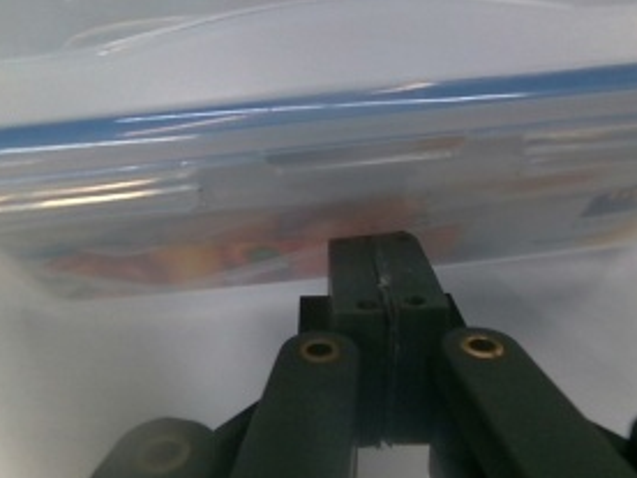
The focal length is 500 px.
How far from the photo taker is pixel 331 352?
7.4cm

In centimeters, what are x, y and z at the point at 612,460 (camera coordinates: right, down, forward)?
(3.0, 2.3, 5.0)

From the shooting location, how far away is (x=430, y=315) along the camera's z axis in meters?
0.081

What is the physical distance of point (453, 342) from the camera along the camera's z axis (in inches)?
2.88

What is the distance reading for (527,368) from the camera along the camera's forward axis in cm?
6.7

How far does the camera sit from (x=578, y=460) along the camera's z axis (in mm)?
51

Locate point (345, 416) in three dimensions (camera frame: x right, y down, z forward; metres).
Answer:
(0.003, 0.021, 0.060)

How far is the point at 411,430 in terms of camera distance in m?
0.084

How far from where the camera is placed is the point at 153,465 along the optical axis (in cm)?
5.5

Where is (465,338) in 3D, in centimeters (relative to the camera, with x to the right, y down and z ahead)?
(2.2, 1.5, 7.4)

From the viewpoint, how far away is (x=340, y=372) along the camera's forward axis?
6.8 centimetres

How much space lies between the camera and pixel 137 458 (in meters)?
0.056
